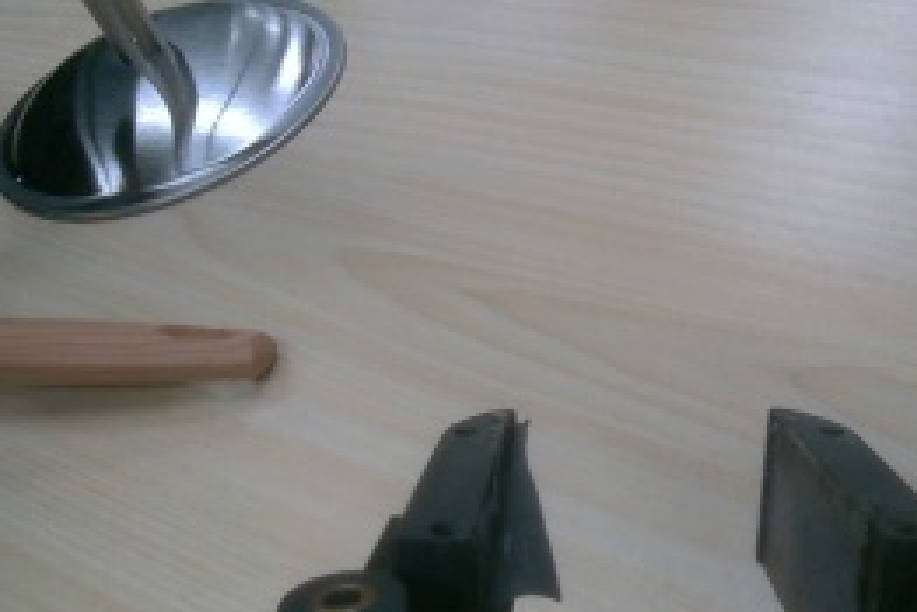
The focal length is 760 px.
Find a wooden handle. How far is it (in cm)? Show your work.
Pixel: (40, 354)
Opposite edges: (58, 383), (60, 324)
Apparent size = sqrt((60 - 58)^2 + (383 - 324)^2) = 59 px
True size ≈ 1.7 cm
Distance = focal length * true size / apparent size = 760 * 1.7 / 59 = 21.9 cm
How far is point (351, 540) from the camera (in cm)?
19.0
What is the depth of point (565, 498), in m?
0.19
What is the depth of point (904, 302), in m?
0.20
